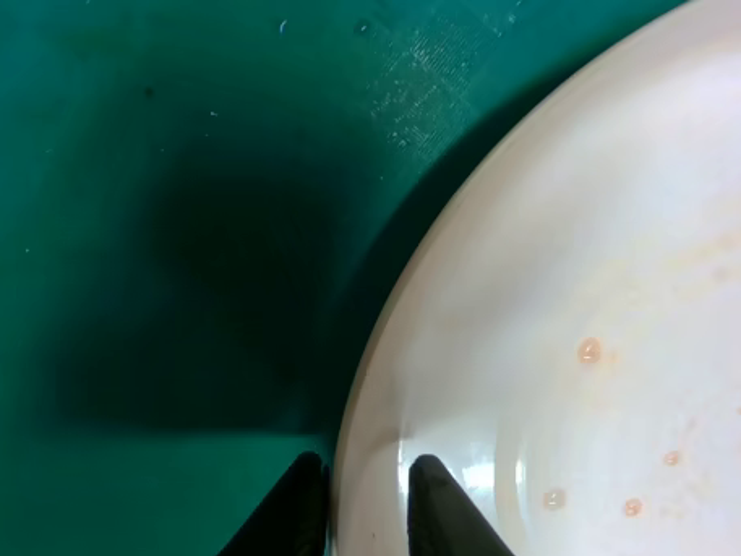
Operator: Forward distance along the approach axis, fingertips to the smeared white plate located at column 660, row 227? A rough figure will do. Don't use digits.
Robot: Three centimetres.
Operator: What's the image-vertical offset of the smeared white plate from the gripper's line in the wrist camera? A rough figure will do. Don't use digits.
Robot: Four centimetres up.
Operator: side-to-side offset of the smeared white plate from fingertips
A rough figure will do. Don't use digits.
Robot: Six centimetres to the right.
